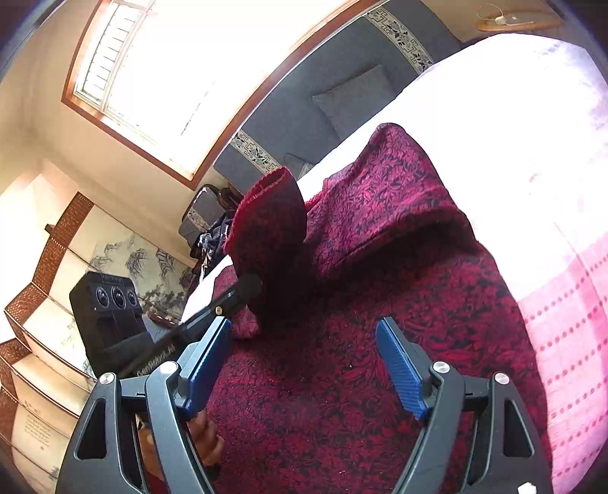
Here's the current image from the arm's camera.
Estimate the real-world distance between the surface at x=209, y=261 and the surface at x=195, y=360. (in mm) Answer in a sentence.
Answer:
Measured in 3D, the distance from the surface at x=209, y=261 to the surface at x=195, y=360 is 1118 millimetres.
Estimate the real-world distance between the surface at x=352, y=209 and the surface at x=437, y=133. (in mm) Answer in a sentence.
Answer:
Measured in 3D, the distance from the surface at x=352, y=209 to the surface at x=437, y=133 is 157 millimetres.
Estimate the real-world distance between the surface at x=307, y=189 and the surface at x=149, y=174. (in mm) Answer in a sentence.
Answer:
Measured in 3D, the distance from the surface at x=307, y=189 to the surface at x=149, y=174 is 1669 millimetres.
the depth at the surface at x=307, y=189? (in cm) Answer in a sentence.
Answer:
Along the camera's viewing axis, the surface at x=307, y=189 is 43.3 centimetres out.
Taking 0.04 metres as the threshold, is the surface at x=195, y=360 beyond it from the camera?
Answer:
yes
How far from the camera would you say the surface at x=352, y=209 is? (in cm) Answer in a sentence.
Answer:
The depth of the surface at x=352, y=209 is 21.5 centimetres.
